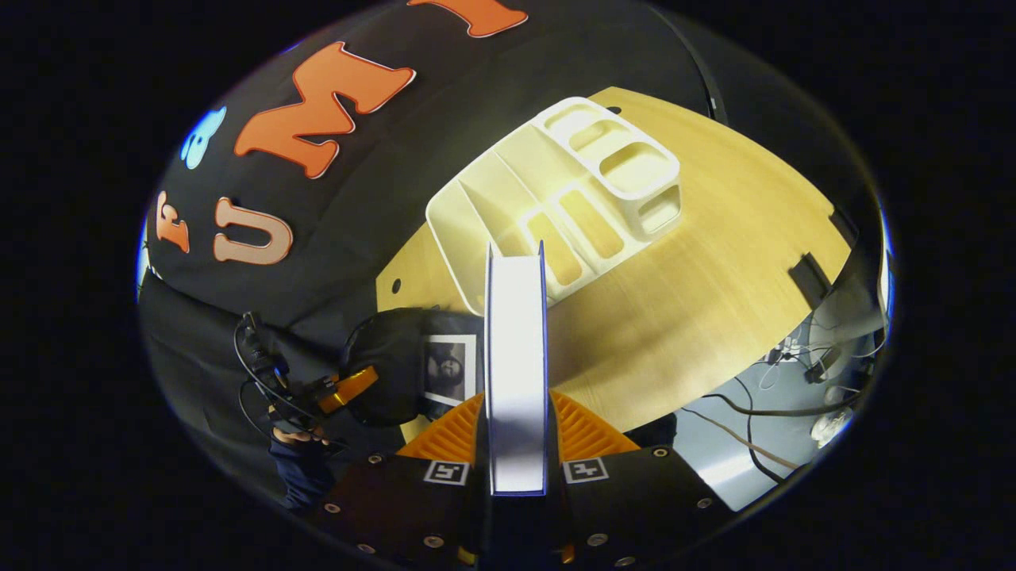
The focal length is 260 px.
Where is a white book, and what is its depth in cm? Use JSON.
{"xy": [517, 403], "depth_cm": 12.6}
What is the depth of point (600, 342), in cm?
36.2
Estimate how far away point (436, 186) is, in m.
0.651
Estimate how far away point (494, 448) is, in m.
0.114
